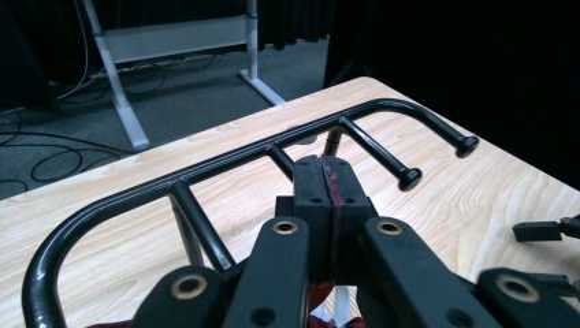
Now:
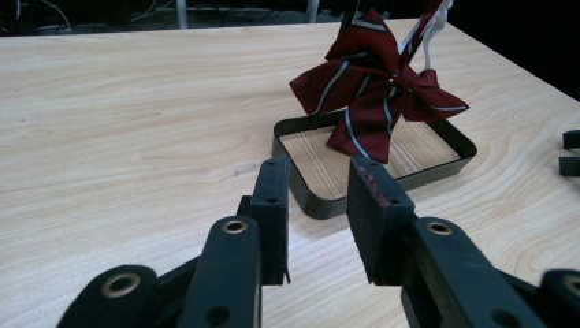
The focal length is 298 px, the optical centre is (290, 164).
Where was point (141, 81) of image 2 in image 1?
out of view
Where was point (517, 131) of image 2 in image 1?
[465, 230]
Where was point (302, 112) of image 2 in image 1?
hidden
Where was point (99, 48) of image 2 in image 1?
out of view
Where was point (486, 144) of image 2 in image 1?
hidden
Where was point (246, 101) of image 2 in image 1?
[132, 289]
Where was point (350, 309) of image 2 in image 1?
out of view
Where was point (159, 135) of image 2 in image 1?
out of view
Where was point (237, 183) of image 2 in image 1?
out of view
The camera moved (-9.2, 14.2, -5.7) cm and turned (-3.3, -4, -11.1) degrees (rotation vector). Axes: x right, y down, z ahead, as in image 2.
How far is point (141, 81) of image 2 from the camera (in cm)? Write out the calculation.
Match in image 1: out of view, so can't triangulate
Estimated depth ~ 33.2 cm
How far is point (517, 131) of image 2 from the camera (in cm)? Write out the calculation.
Match in image 1: (465, 230)
Lens distortion: small
With the camera's turn undone = (465, 230) rotated by (3.3, 4, 11.1) degrees = (476, 250)
Parallax in y = 250 - 131 = 119 px
Pixels from centre = 250 - 164 = 86 px
Depth = (focal length * move down - pixels from centre * move ahead) / parallax = (298 * 14.2 - 86 * (-5.7)) / 119 = (4231.6 - (-490.2)) / 119 = 4721.8 / 119 = 39.7 cm
